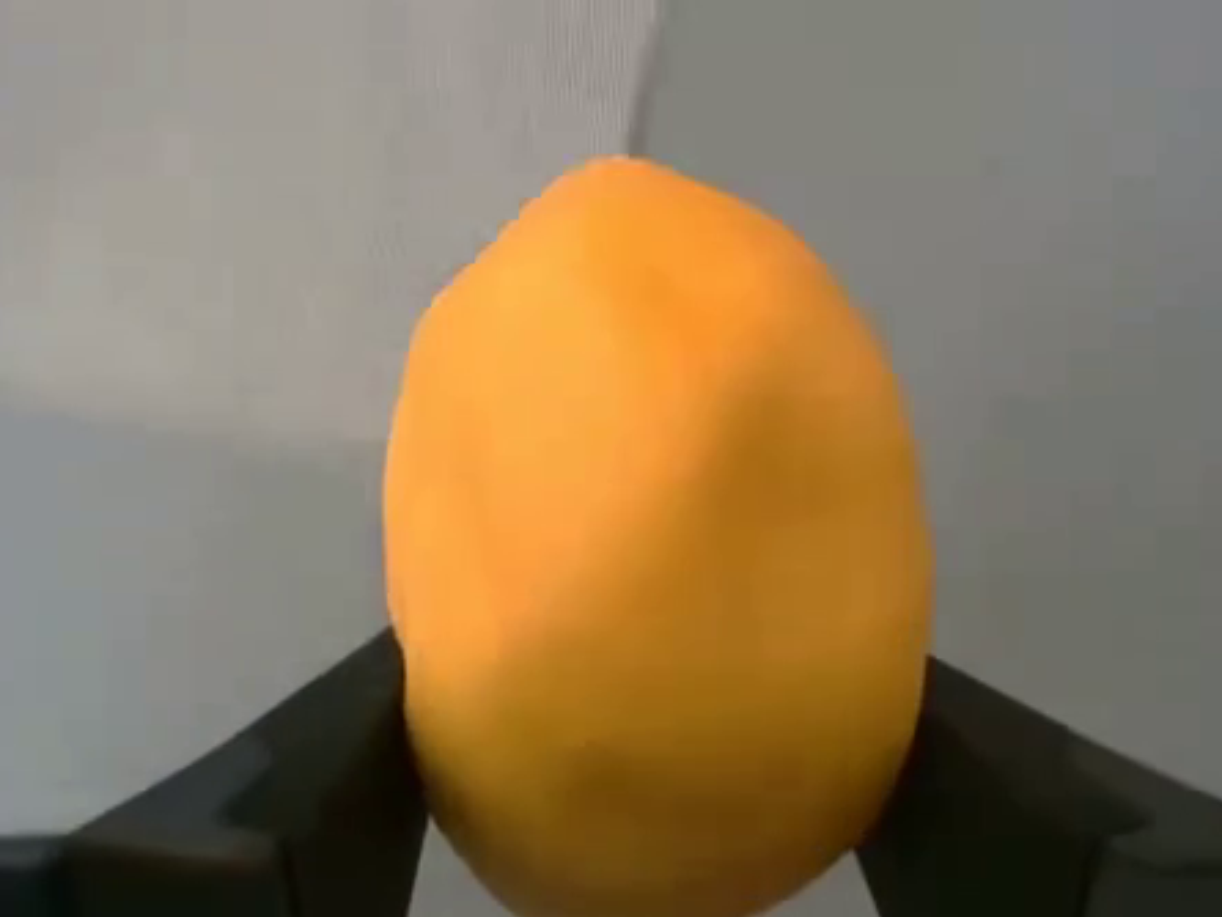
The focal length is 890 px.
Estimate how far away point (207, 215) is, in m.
0.17
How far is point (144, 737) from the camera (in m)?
0.16
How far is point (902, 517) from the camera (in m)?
0.07
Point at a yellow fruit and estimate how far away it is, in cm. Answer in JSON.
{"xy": [660, 544], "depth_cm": 6.6}
